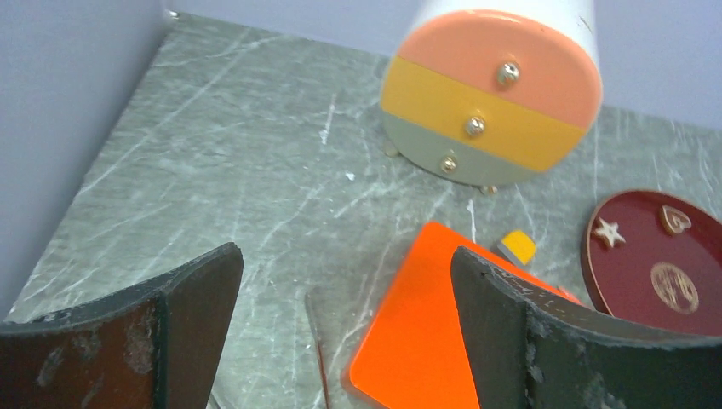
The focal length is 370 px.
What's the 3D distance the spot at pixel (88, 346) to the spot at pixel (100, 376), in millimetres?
8
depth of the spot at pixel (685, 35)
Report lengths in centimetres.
57.1
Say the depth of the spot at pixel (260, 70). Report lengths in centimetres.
58.4
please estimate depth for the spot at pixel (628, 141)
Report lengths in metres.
0.662
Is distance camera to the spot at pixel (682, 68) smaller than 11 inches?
no
